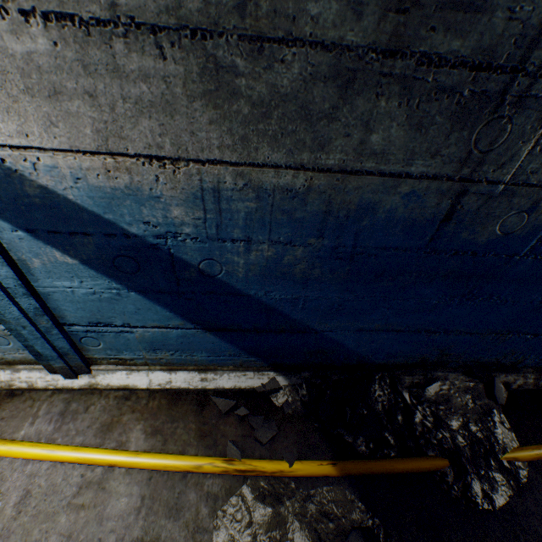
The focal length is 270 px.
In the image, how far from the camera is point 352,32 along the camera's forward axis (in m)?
0.71

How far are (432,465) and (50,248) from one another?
237 cm

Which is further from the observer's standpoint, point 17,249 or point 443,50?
point 17,249

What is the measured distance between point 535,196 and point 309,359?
144 cm

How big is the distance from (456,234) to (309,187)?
70 cm

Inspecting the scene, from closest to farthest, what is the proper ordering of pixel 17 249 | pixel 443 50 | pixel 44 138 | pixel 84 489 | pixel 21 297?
pixel 443 50 < pixel 44 138 < pixel 17 249 < pixel 21 297 < pixel 84 489

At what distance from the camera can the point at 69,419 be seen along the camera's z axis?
67.9 inches

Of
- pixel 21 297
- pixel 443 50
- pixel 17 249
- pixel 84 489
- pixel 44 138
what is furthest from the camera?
pixel 84 489

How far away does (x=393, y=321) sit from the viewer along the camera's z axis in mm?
1605

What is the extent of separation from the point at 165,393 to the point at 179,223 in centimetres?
137

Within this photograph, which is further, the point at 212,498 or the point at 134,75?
the point at 212,498

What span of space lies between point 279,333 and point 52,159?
1308 millimetres

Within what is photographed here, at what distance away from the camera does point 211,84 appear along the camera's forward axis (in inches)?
30.6

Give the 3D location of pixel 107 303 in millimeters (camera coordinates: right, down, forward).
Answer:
(-848, 169, 1402)

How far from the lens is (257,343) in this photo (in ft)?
5.62

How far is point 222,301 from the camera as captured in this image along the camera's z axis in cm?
142

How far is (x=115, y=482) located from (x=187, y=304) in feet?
3.61

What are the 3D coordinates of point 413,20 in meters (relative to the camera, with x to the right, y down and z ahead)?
(0.37, -0.65, 0.70)

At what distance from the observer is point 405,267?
1305mm

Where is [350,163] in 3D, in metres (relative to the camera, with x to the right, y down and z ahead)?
(0.28, -0.38, 0.95)

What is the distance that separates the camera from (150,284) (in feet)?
4.32

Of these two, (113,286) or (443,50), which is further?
(113,286)

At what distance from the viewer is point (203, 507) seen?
1.47 m
